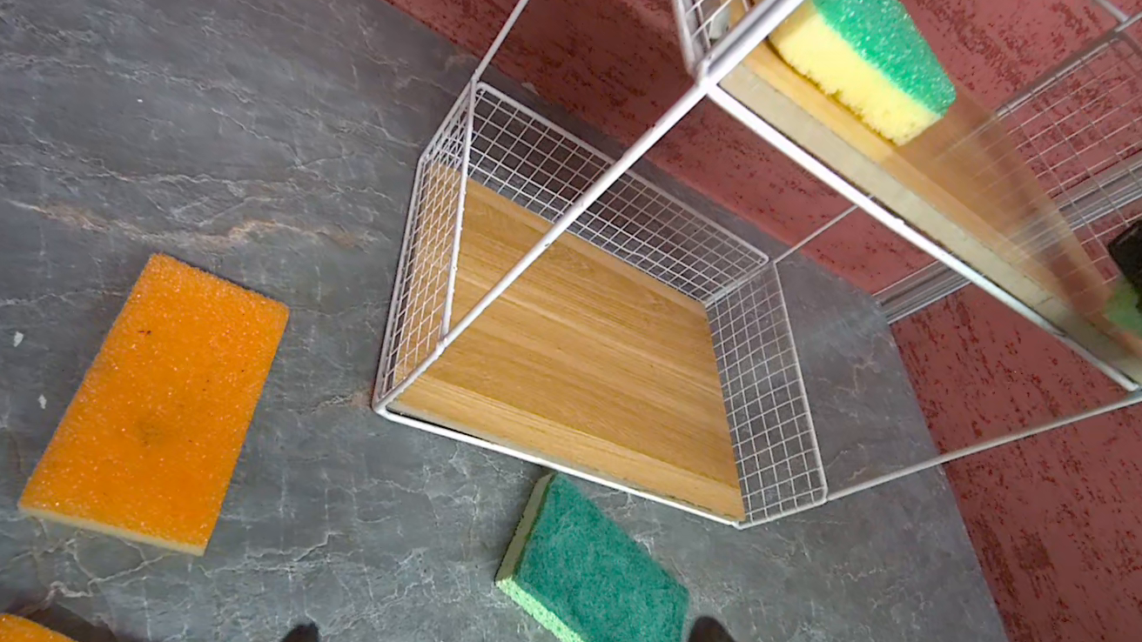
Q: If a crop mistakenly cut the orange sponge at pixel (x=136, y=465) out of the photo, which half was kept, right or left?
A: Right.
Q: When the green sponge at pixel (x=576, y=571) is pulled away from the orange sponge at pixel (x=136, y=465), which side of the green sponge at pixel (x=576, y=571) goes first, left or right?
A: Right.
